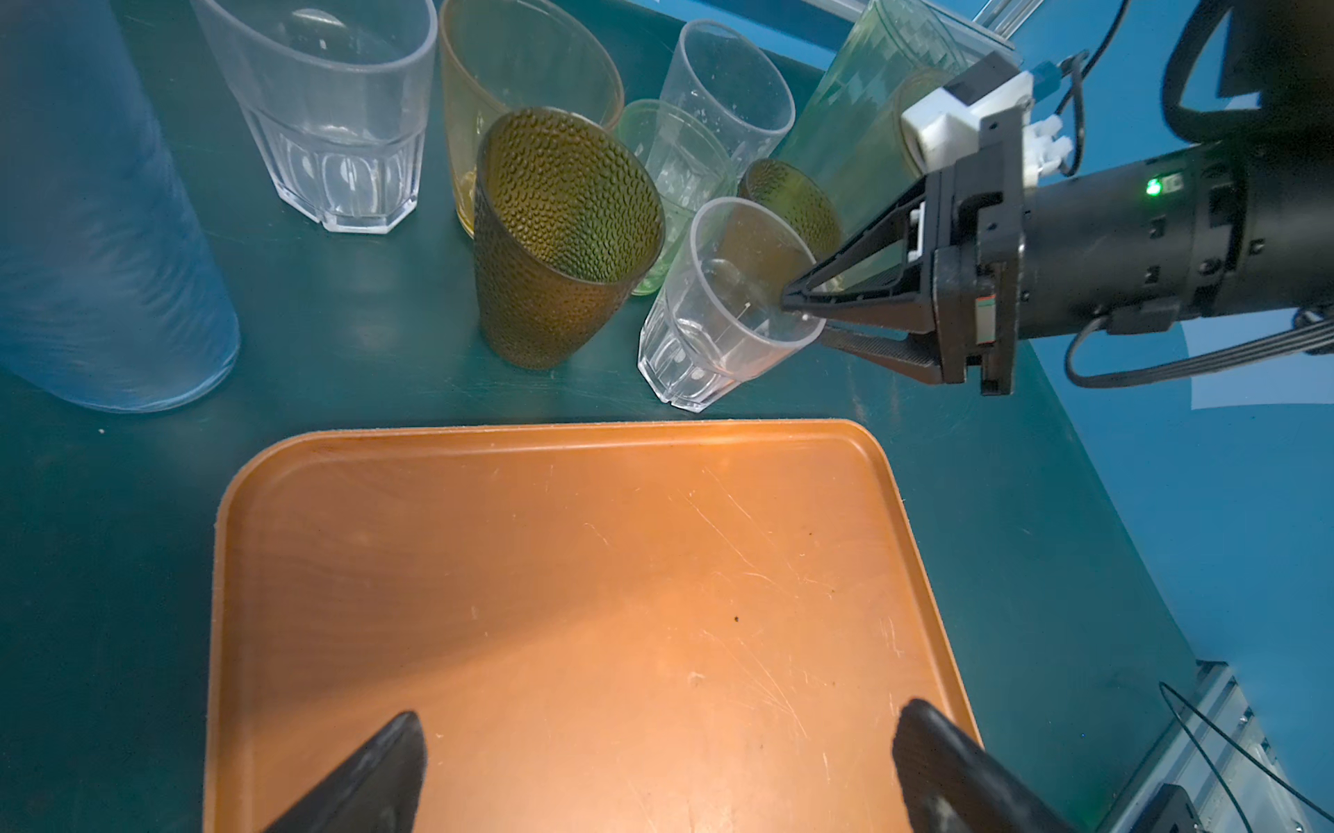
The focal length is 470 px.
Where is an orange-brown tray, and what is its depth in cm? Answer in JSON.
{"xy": [641, 609], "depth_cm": 23.9}
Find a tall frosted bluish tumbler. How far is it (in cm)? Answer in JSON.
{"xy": [118, 316], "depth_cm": 14.0}
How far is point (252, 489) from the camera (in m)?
0.183
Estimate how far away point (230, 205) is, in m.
0.220
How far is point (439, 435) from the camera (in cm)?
21.8
